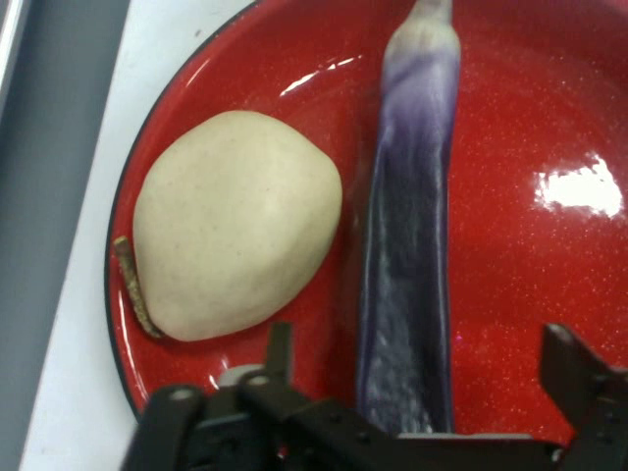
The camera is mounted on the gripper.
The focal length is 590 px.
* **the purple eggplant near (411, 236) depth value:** 22.0 centimetres
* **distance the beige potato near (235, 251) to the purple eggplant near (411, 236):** 6.6 centimetres
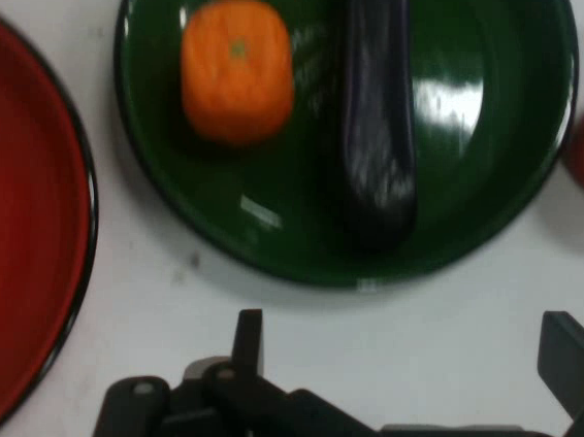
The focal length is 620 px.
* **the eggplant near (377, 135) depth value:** 28.8 centimetres
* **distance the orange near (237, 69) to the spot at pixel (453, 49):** 12.3 centimetres
